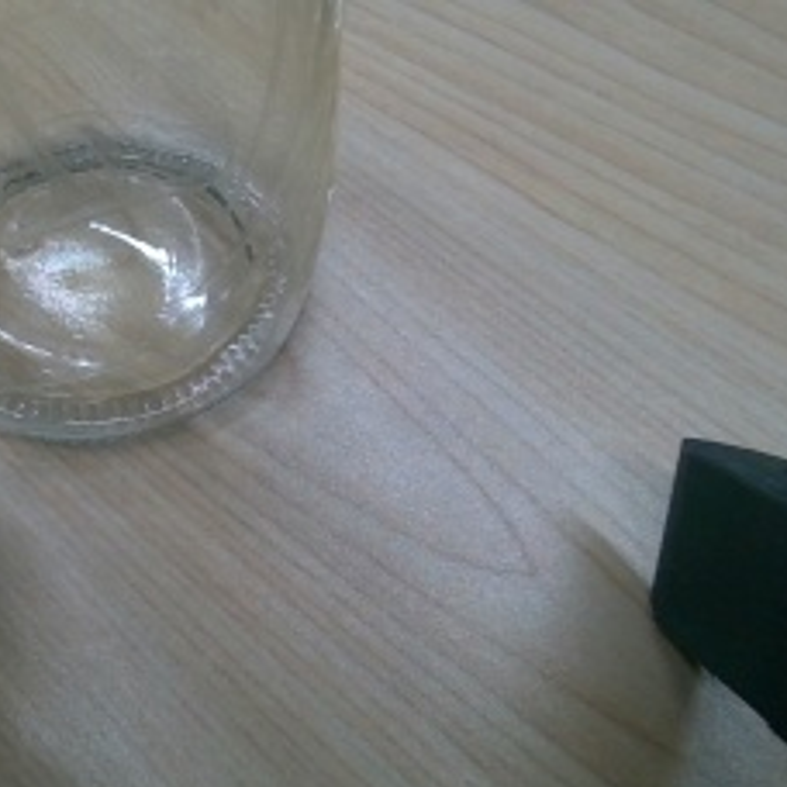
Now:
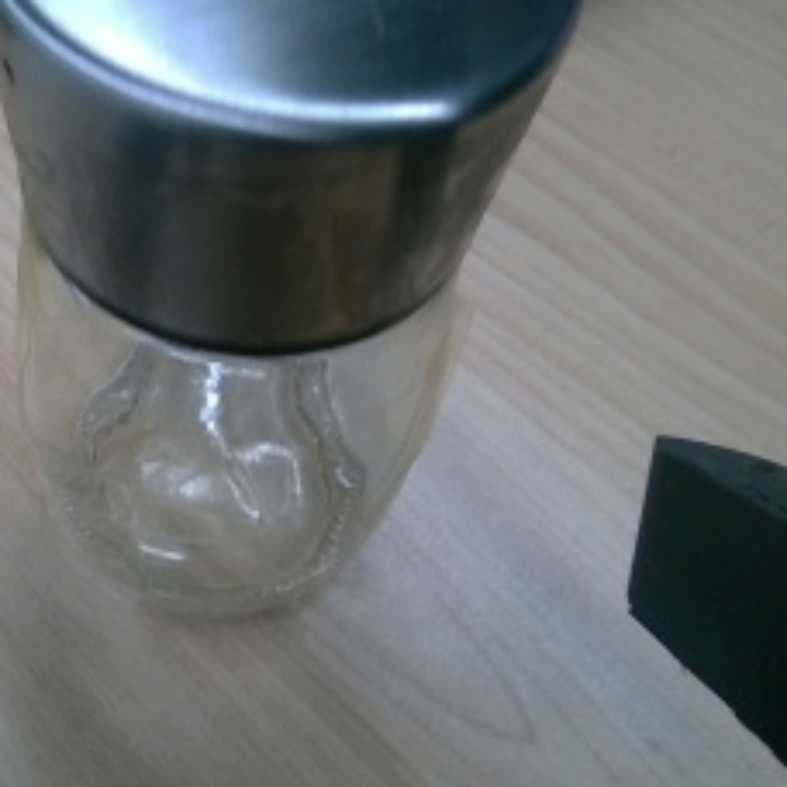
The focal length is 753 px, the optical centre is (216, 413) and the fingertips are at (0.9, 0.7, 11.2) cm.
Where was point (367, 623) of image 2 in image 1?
[302, 440]
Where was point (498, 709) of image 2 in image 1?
[486, 538]
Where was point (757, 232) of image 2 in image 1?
out of view
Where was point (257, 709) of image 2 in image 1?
[153, 556]
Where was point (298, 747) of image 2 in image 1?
[209, 600]
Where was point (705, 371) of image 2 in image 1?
[741, 122]
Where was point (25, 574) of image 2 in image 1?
out of view
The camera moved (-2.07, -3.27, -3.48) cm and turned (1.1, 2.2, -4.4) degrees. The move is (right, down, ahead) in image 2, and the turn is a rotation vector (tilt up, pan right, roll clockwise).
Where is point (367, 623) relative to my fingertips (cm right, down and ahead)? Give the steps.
Same point in image 1: (302, 440)
Lens distortion: small
Without the rotation = (302, 440) rotated by (-1.1, -2.2, 4.4) degrees = (270, 460)
Disparity in y = 460 − 623 = -163 px
Pixels from centre = 460 − 413 = 47 px
Depth = (focal length × move down − pixels from centre × move ahead) / disparity = (753 × (-3.27) − 47 × (-3.48)) / (-163) = (-2462.31 − (-163.56)) / (-163) = -2298.75 / (-163) = 14.1 cm
Right of the camera = (x − centre x) × depth / focal length = (367 − 216) × 14.1 / 753 = 2.8 cm
Down from the camera = (y − centre y) × depth / focal length = (623 − 413) × 14.1 / 753 = 3.9 cm
From the fingertips = (right, down, depth) − fingertips = (2.8, 3.9, 14.1) − (0.9, 0.7, 11.2) = (1.9, 3.2, 2.9) cm
Is that point where the fingertips would close? no
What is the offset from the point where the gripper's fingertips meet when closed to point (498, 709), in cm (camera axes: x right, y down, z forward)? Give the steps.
Same point in image 1: (486, 538)
Lens distortion: small
Without the rotation = (486, 538) rotated by (-1.1, -2.2, 4.4) degrees = (444, 570)
Disparity in y = 570 − 709 = -139 px
Pixels from centre = 570 − 413 = 157 px
Depth = (focal length × move down − pixels from centre × move ahead) / disparity = (753 × (-3.27) − 157 × (-3.48)) / (-139) = (-2462.31 − (-546.36)) / (-139) = -1915.95 / (-139) = 13.8 cm
Right of the camera = (x − centre x) × depth / focal length = (498 − 216) × 13.8 / 753 = 5.2 cm
Down from the camera = (y − centre y) × depth / focal length = (709 − 413) × 13.8 / 753 = 5.4 cm
From the fingertips = (right, down, depth) − fingertips = (5.2, 5.4, 13.8) − (0.9, 0.7, 11.2) = (4.3, 4.7, 2.6) cm
Is that point where the fingertips would close? no
